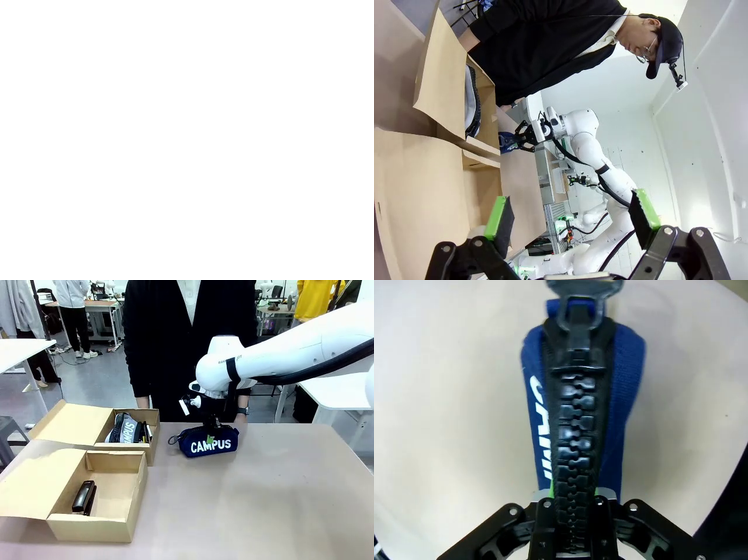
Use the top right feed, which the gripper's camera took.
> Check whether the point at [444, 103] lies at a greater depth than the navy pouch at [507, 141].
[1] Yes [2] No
2
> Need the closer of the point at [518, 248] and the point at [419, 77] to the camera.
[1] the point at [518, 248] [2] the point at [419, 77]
2
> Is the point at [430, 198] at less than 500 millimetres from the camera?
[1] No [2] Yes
2
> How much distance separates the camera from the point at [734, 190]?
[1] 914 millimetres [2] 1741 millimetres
2
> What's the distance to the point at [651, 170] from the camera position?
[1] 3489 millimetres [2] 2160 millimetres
1
